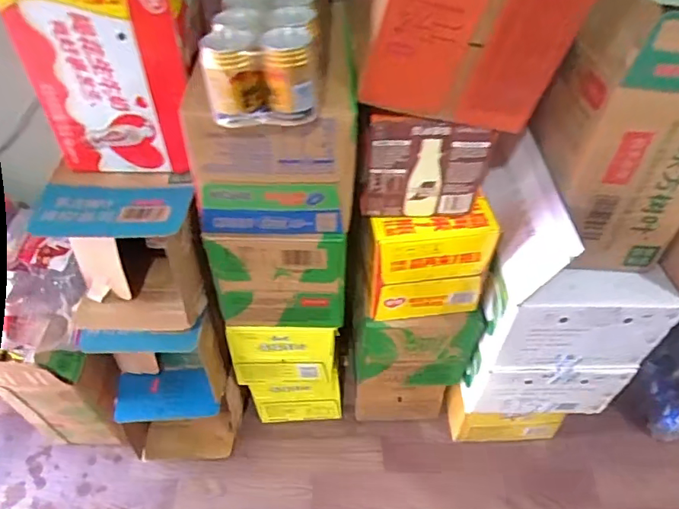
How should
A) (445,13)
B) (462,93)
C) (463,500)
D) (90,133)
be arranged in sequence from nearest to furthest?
1. (445,13)
2. (462,93)
3. (90,133)
4. (463,500)

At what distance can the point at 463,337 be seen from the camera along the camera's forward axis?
3.406 feet

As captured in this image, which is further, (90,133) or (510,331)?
(510,331)

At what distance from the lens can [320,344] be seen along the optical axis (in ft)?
3.314

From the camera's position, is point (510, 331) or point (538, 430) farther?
point (538, 430)

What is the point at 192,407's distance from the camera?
1101 mm

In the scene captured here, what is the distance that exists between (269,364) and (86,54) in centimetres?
65.0

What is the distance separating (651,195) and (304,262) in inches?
21.44

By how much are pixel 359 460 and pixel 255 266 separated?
67.0 centimetres

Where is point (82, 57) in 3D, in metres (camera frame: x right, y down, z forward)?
(-0.335, -0.256, 0.673)

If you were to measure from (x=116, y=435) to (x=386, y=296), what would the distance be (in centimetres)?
77.5

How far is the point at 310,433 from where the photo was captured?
1300mm

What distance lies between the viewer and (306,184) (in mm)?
718

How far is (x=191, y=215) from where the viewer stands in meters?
0.781

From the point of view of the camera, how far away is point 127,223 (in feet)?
2.436

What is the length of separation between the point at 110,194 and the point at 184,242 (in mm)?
130

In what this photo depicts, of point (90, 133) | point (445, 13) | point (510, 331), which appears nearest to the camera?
point (445, 13)

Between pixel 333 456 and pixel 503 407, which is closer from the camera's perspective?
pixel 503 407

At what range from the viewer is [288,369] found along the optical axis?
3.539 feet

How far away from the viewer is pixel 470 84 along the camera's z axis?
2.191 ft

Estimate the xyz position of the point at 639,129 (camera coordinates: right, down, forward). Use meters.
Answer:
(0.412, -0.172, 0.709)

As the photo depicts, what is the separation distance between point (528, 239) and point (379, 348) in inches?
14.10

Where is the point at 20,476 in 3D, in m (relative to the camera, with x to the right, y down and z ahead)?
(-0.771, 0.536, 1.247)
